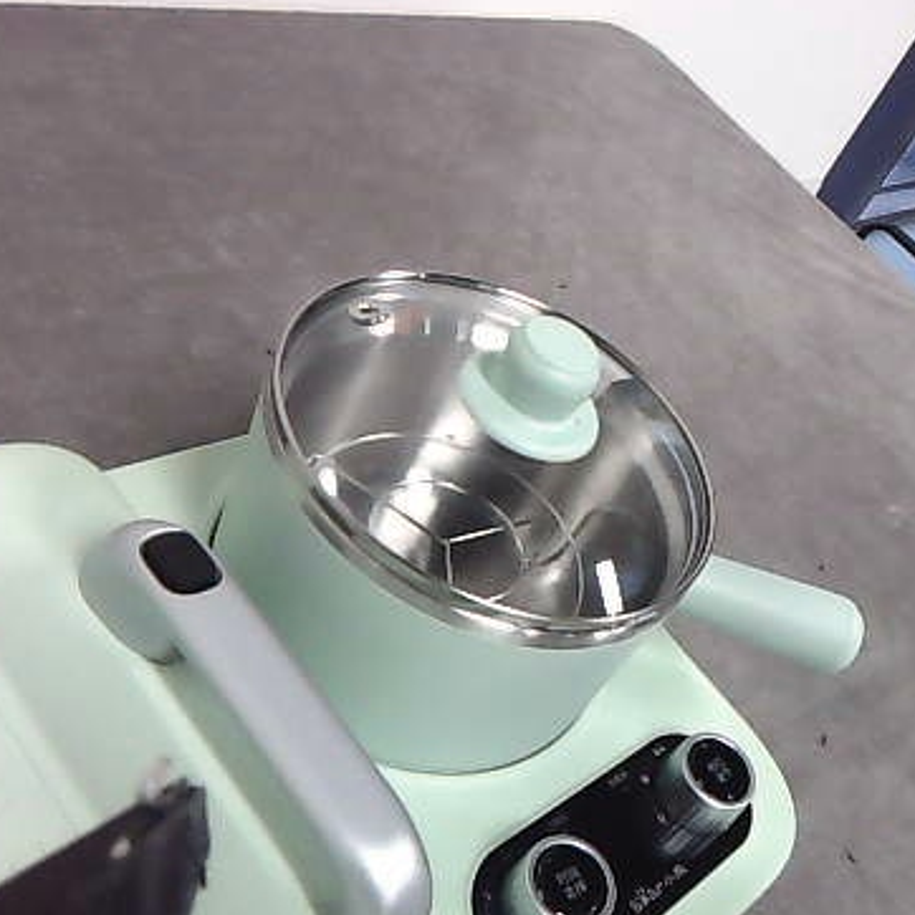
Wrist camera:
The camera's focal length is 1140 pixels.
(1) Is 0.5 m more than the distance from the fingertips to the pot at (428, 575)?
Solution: Yes.
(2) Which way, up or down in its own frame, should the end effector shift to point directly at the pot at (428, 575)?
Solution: Down.
